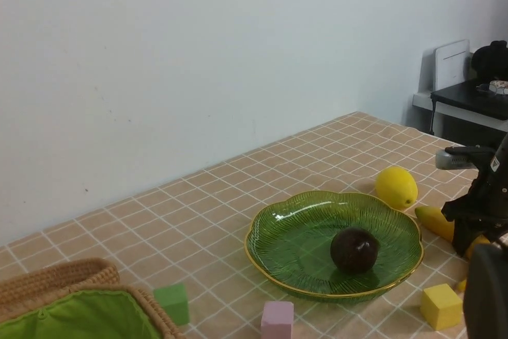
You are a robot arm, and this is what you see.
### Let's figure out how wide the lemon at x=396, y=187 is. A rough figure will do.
74 mm

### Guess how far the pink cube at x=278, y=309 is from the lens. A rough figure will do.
512 mm

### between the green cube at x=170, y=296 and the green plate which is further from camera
the green plate

